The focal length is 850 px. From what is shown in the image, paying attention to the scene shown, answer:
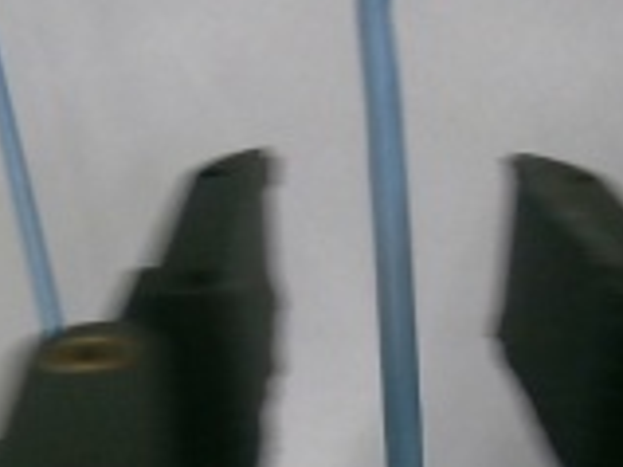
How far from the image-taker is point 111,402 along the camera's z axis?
0.230 feet

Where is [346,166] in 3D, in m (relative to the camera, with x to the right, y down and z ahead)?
(0.010, -0.019, 0.250)

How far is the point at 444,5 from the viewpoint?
0.920 feet

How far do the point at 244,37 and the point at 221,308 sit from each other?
0.199 metres

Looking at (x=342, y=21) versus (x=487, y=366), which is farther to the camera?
(x=342, y=21)

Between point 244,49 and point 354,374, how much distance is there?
0.106 metres

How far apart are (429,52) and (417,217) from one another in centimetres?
5.9

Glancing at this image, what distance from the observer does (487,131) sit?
0.858 feet

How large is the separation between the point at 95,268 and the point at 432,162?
102 mm

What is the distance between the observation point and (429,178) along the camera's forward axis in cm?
25.2

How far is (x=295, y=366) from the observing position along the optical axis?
0.724 ft

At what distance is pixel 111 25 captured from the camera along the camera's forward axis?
10.24 inches

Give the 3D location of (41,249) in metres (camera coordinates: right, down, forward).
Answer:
(-0.071, 0.004, 0.226)

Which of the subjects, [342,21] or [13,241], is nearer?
[13,241]

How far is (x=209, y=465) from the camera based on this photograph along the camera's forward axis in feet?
0.265

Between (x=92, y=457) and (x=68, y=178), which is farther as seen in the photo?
(x=68, y=178)

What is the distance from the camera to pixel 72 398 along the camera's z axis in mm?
70
